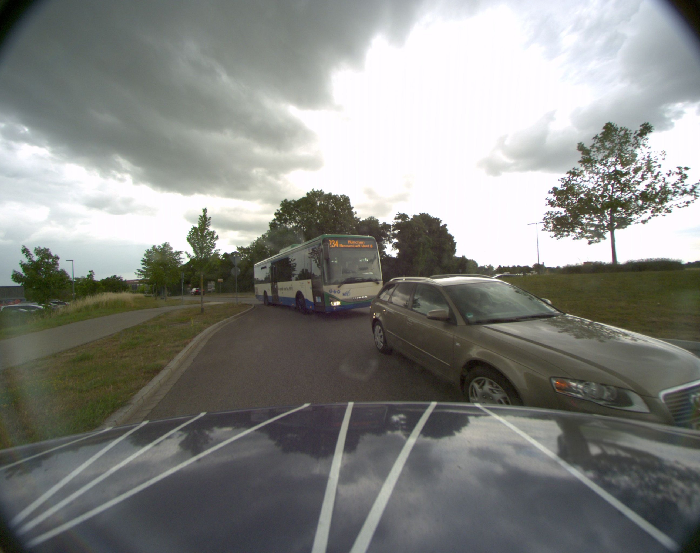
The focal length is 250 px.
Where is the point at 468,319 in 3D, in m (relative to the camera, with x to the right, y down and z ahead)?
(1.86, 0.64, 3.91)

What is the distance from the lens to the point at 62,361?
550cm

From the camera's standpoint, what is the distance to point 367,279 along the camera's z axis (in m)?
9.45

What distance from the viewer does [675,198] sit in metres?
10.6

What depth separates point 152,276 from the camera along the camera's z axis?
2451 centimetres

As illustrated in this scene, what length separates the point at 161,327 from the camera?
9.32 metres

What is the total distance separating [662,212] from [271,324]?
59.0 feet

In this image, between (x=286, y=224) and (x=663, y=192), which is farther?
(x=286, y=224)

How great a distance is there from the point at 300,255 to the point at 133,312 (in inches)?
576

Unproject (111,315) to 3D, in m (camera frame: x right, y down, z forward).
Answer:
(-14.61, 2.23, 15.00)

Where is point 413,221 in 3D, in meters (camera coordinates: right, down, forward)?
(10.51, -9.87, 41.85)

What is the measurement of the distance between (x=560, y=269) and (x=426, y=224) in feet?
117

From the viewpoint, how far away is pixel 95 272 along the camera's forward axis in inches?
1325

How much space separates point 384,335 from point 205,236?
1133cm

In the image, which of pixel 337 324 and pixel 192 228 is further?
pixel 192 228

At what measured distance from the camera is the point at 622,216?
11.8m

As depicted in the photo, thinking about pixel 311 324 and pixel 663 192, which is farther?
pixel 663 192

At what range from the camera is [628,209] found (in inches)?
431

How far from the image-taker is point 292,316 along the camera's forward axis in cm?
1107

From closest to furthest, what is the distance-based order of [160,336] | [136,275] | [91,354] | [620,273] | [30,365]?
[30,365] < [91,354] < [160,336] < [620,273] < [136,275]

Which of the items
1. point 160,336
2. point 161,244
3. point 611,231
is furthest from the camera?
point 161,244

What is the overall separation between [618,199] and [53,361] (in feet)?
70.8

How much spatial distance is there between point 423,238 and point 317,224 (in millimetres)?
20667
